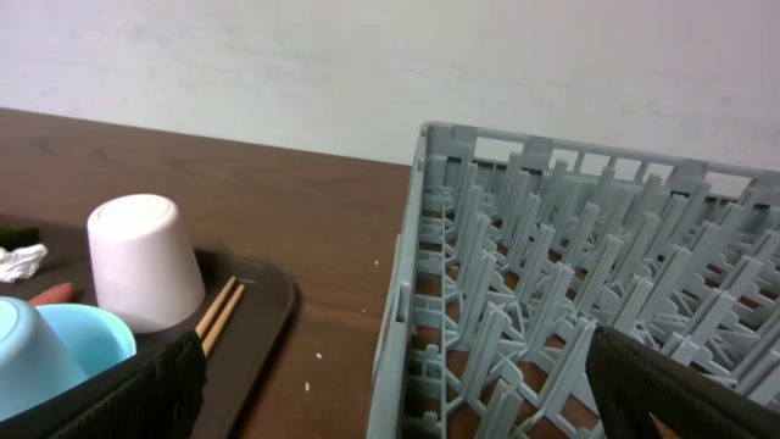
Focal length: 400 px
fingertip distance (the shallow black rectangular tray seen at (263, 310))	254 millimeters
viewer distance to the white cup seen at (150, 290)	278 millimeters
the white cup seen at (150, 290) sideways correction	168 millimeters left
